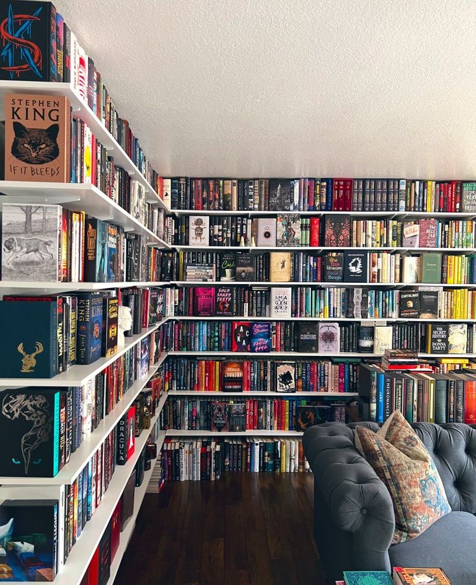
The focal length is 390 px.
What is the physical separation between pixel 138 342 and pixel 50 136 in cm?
136

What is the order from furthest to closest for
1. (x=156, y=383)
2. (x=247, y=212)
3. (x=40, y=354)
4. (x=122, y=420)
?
(x=247, y=212), (x=156, y=383), (x=122, y=420), (x=40, y=354)

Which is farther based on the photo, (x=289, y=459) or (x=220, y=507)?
(x=289, y=459)

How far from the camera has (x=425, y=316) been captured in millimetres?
3361

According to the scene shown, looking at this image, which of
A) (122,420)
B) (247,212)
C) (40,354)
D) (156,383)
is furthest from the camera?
(247,212)

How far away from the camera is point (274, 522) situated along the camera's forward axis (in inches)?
106

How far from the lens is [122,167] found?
6.93ft

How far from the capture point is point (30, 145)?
123 cm

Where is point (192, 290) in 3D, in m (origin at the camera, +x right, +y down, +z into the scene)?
(-0.40, -0.02, 3.42)

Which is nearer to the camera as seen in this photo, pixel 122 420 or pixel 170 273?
pixel 122 420

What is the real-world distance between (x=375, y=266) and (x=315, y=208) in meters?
0.72

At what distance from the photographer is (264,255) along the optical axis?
3441mm

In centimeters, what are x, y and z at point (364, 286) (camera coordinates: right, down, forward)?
(113, -5, 351)

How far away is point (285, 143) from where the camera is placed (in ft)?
8.22

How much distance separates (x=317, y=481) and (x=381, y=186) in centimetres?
241

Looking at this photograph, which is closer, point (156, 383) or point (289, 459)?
point (156, 383)

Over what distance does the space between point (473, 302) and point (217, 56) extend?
2.95 m

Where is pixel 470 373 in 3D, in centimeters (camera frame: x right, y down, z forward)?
(186, 64, 313)

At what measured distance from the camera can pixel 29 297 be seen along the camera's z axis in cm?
126

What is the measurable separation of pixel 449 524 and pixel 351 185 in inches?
97.5

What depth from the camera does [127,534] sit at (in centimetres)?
211

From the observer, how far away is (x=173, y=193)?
3357 mm

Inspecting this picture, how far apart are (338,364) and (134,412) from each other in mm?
1869
